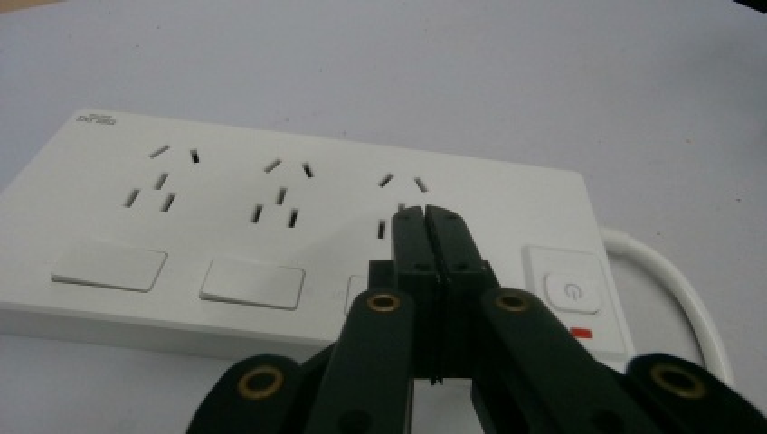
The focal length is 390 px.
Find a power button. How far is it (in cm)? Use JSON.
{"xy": [570, 290], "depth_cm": 13.0}
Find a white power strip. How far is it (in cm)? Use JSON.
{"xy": [196, 232], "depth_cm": 13.0}
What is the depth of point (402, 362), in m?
0.058
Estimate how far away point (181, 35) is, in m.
0.240
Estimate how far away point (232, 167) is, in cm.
14.8
